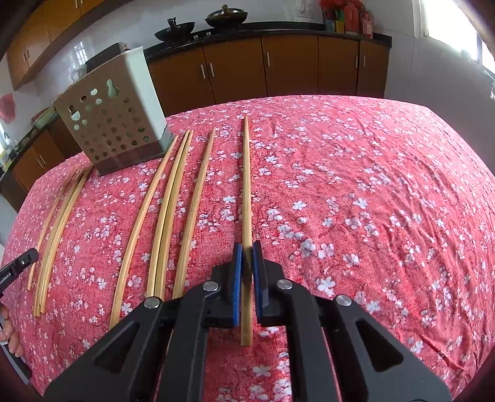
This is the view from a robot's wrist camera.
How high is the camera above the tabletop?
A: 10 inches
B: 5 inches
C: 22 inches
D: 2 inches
B
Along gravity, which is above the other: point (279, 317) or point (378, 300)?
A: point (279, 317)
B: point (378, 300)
A
